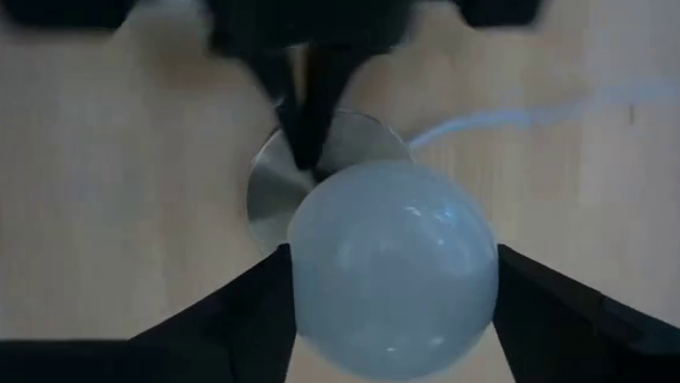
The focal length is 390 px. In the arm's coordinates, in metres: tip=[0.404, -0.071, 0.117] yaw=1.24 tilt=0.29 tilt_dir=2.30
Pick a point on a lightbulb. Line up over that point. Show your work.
Lightbulb: pixel (390, 273)
Where the gripper would land: (392, 254)
Gap right in the picture ≈ -0.004 m
Gap up in the picture ≈ 0.001 m
Picture right, in the arm's axes = (cos(yaw), sin(yaw)) = (cos(1.24), sin(1.24)) = (0.325, 0.946)
Picture up, in the arm's axes = (-sin(yaw), cos(yaw)) = (-0.946, 0.325)
Move = gap right * picture right + gap up * picture up = -0.004 * (0.325, 0.946) + 0.001 * (-0.946, 0.325) = (-0.002, -0.003) m
Target = tip + move = (0.404, -0.071) + (-0.002, -0.003) = (0.402, -0.074) m
Distance to move = sqrt((-0.002)^2 + (-0.003)^2) = 0.004 m
Already lined up (within 0.02 m)? 0.004 < 0.02, so yes
